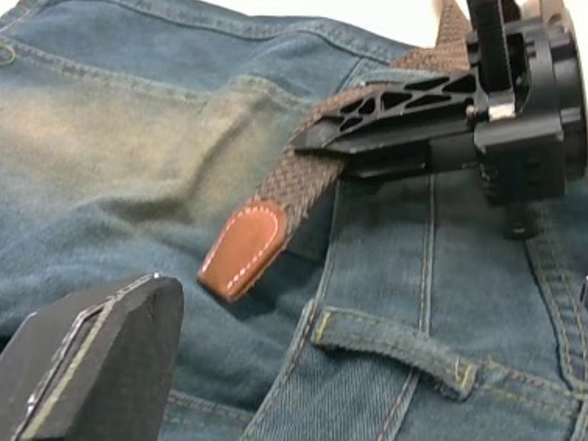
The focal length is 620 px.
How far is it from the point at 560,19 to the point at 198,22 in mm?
230

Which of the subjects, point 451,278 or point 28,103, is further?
point 28,103

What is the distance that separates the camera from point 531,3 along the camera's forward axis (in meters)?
0.211

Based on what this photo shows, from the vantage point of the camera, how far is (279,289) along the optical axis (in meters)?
0.235

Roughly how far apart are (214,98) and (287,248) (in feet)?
0.343

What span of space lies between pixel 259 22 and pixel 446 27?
0.356 ft

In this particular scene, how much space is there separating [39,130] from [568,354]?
25.7 cm

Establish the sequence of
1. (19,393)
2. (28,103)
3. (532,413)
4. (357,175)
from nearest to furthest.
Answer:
(19,393)
(532,413)
(357,175)
(28,103)

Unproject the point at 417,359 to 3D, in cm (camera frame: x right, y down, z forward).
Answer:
(3.8, 4.3, 18.5)

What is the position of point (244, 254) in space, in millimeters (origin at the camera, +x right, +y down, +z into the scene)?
(-17, 13, 223)

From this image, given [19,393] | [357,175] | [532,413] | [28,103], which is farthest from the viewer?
[28,103]

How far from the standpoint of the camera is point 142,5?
382mm

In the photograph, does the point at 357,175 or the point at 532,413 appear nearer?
the point at 532,413

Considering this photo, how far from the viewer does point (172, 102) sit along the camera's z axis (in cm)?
32.8

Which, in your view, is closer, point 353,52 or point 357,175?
point 357,175

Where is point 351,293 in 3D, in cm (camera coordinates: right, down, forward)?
(2.1, 2.7, 22.3)

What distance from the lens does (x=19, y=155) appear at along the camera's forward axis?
29.8 cm

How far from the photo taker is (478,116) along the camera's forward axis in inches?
8.27

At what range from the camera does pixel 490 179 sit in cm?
20.9

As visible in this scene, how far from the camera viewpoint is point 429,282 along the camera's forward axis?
22.0 cm

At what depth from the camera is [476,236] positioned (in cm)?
23.5

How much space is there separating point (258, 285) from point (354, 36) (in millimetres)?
182

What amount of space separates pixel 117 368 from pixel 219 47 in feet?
1.019
